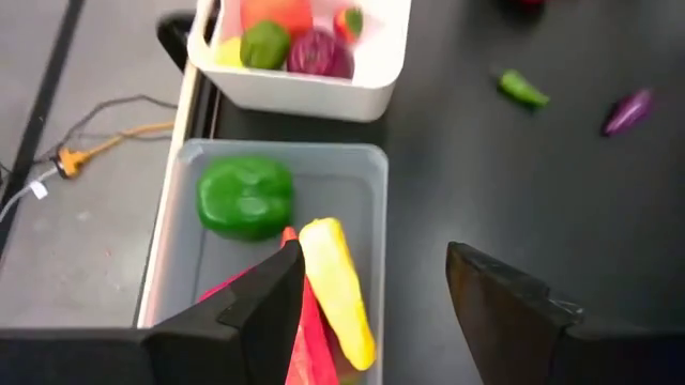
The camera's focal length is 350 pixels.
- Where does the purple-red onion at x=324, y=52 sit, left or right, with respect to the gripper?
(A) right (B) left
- (B) left
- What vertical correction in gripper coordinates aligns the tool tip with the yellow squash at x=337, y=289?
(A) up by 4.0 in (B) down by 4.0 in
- (B) down by 4.0 in
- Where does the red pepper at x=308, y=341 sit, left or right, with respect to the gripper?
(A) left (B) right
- (A) left
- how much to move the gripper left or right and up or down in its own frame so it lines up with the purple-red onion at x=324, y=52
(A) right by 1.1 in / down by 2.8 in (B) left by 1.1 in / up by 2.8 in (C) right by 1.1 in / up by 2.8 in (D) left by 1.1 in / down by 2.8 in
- (B) left by 1.1 in / up by 2.8 in
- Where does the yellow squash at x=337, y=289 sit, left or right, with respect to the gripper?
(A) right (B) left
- (B) left
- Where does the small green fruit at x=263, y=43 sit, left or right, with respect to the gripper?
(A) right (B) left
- (B) left
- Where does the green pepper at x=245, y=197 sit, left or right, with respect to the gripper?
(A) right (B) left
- (B) left
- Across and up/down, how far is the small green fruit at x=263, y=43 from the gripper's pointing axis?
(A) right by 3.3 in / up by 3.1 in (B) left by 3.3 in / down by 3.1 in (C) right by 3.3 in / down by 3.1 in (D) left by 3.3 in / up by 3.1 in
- (D) left by 3.3 in / up by 3.1 in
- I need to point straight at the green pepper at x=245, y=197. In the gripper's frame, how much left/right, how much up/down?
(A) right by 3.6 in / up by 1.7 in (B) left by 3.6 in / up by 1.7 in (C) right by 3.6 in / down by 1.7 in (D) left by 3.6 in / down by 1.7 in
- (D) left by 3.6 in / down by 1.7 in
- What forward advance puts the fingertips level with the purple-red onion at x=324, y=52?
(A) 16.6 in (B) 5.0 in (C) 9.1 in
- (C) 9.1 in
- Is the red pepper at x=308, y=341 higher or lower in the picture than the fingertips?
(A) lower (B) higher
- (A) lower
